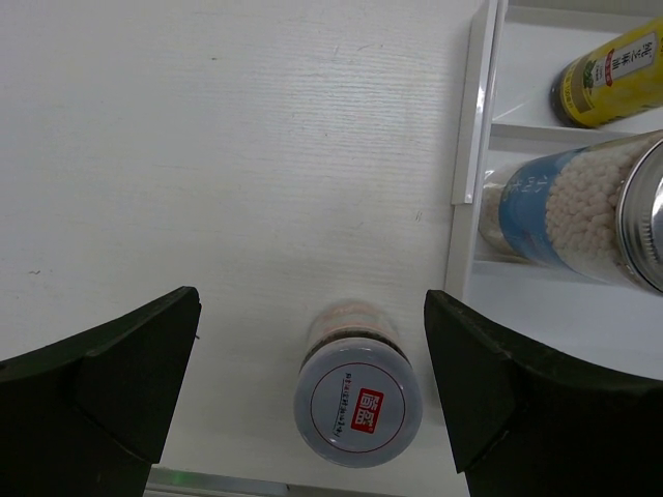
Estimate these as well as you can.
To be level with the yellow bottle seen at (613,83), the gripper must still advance 112 mm.
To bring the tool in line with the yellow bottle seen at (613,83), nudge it right.
